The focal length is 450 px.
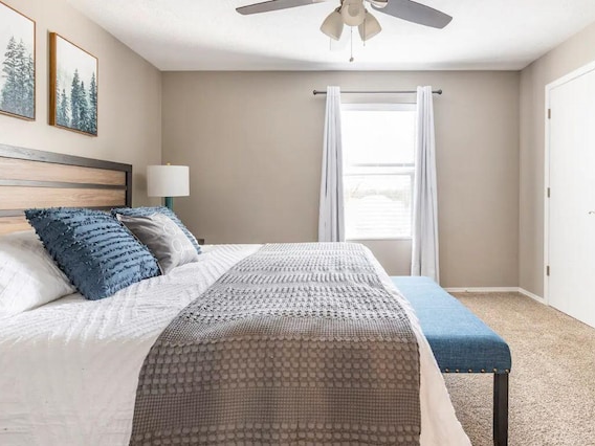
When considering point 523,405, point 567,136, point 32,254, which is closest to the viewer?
point 32,254

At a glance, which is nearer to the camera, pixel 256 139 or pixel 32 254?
pixel 32 254

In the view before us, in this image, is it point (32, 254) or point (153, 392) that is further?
point (32, 254)

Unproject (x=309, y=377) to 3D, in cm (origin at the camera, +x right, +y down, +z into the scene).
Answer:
(3, 41, 120)

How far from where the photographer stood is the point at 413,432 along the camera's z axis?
1.16m

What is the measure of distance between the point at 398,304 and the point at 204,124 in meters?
3.79

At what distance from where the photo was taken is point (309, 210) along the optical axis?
4866 millimetres

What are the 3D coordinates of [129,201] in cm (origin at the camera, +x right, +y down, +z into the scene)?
(-145, -19, 381)

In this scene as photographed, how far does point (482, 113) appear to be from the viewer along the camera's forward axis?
16.0ft

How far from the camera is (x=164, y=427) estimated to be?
1133mm

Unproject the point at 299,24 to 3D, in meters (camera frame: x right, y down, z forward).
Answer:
(0.01, -1.58, 3.56)

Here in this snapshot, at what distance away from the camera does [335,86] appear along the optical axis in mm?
4786

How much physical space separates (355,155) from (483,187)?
56.0 inches

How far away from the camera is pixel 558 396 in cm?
236

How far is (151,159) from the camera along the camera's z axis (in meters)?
4.62

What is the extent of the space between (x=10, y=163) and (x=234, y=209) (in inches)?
103

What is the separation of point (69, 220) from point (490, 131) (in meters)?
4.40

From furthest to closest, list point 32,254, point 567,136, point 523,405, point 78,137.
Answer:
point 567,136
point 78,137
point 523,405
point 32,254

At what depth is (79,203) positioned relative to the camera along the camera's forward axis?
9.82ft

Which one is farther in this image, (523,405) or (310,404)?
(523,405)

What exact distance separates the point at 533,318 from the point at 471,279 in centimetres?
112

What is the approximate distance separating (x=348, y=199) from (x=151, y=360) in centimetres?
391

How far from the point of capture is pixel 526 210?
15.7 ft
